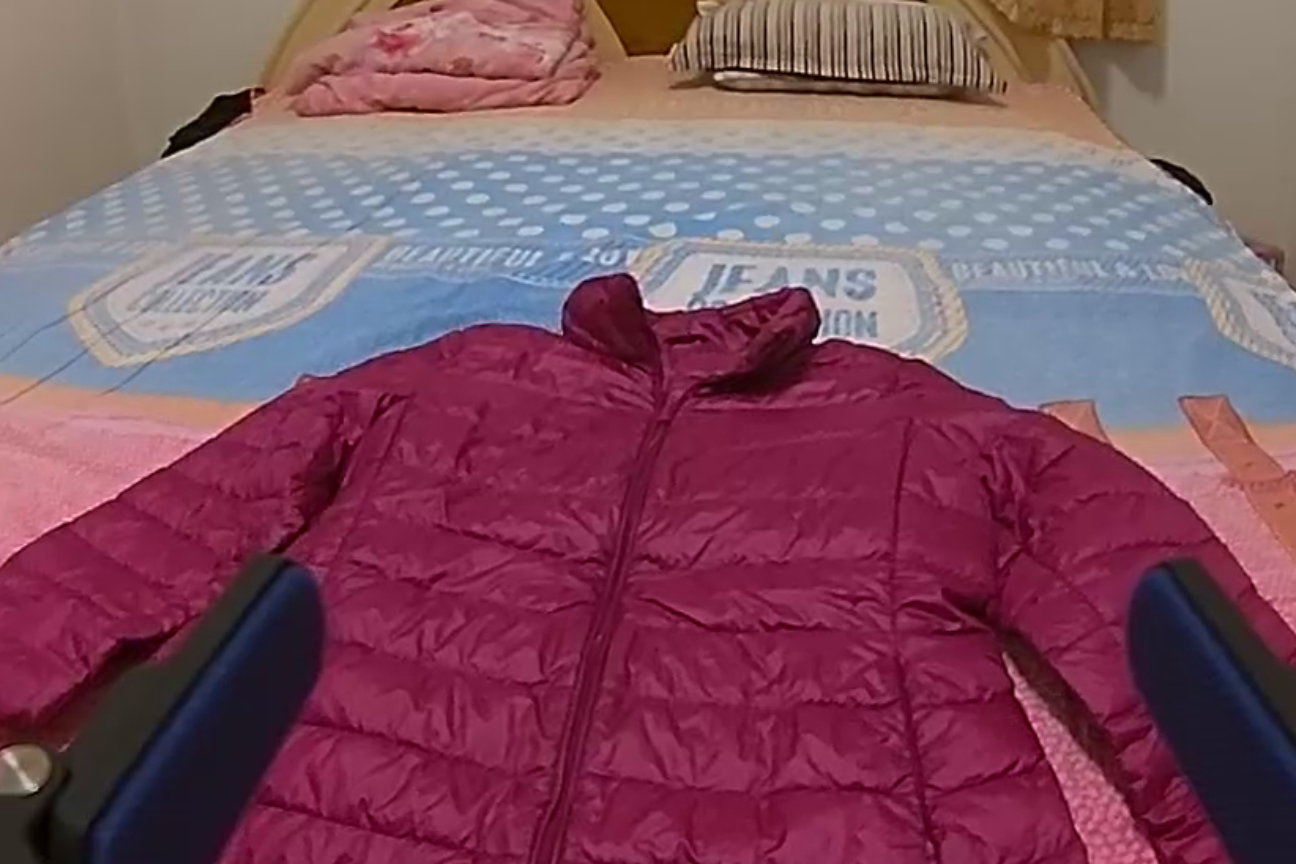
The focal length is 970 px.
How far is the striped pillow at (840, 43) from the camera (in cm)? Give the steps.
Real size ≈ 56.8 cm
Opposite edges: (686, 35), (986, 51)
Apparent size = sqrt((986 - 686)^2 + (51 - 35)^2) = 300 px
Distance from the camera = focal length * real size / apparent size = 970 * 56.8 / 300 = 183.7 cm
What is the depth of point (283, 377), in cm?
72.8
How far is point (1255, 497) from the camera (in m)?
0.568
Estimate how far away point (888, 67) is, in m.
1.761
